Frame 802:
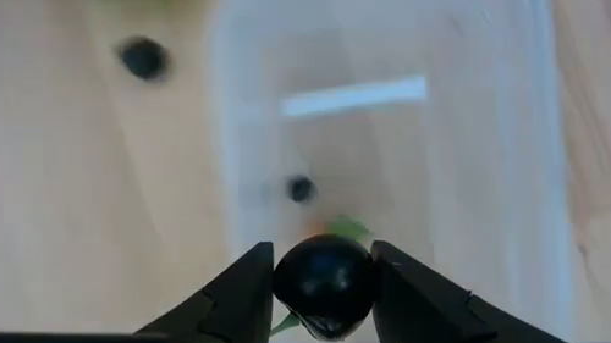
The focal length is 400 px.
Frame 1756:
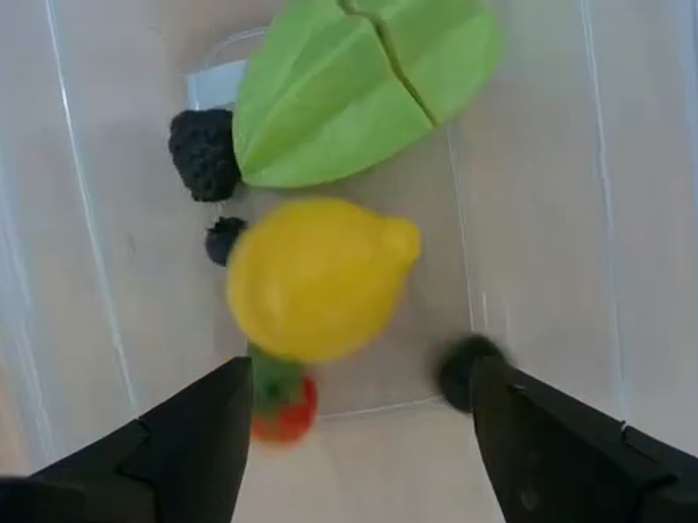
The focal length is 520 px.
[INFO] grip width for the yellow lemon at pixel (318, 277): 4.6 cm.
